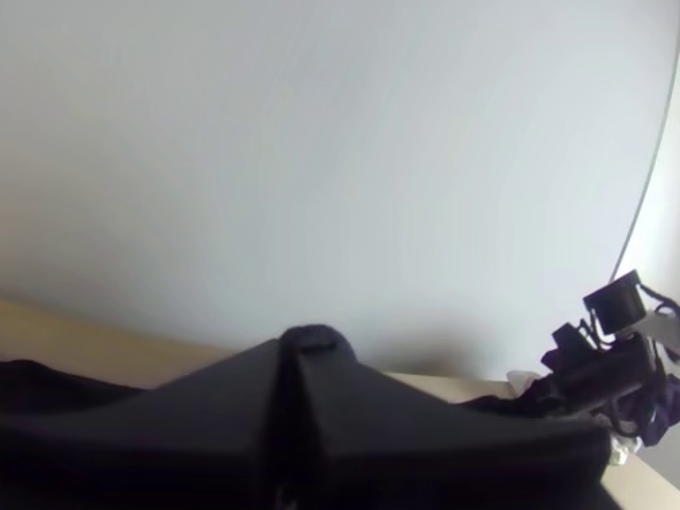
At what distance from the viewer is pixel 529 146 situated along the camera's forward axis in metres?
0.892

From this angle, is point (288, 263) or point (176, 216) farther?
point (288, 263)

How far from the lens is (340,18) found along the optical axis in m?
0.660

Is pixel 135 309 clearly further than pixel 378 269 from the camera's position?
No

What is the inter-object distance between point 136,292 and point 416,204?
49.9cm

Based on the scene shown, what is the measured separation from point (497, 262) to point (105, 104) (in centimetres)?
80.1

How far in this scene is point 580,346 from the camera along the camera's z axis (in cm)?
47.1

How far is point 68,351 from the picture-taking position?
1.518 feet

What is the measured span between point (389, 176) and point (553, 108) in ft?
1.410

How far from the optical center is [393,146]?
769 mm

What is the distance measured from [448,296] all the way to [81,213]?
2.286 ft

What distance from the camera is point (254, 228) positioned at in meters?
0.722

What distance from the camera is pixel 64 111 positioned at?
0.546 m

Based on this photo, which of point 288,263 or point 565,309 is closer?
point 288,263

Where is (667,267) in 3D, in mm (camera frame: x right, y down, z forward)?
(1148, 61, 1331)

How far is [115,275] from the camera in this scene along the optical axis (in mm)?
655

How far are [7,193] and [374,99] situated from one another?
1.946ft

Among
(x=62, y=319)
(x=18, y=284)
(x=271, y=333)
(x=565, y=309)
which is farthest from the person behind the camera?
(x=565, y=309)

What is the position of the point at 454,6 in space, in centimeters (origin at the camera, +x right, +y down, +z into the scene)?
(21.4, -43.5, 72.6)

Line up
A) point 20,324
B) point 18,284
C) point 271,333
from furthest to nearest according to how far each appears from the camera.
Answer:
point 271,333 → point 18,284 → point 20,324

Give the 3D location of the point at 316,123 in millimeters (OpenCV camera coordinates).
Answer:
(-35, -204, 703)

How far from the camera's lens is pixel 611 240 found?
3.691 feet

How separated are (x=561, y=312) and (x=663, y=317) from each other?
77.7 centimetres
